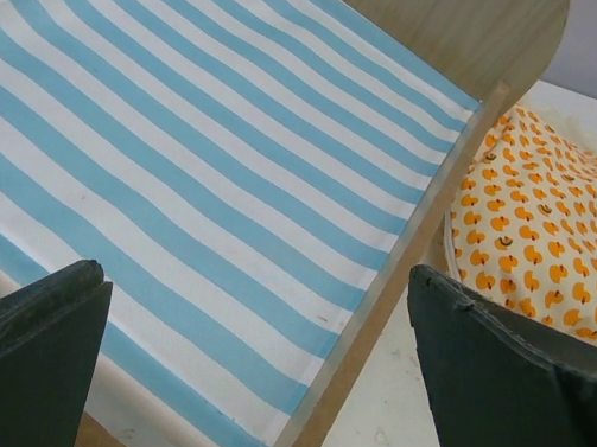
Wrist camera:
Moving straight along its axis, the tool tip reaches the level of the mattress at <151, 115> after 8.1 inches.
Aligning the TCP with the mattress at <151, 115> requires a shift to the left.
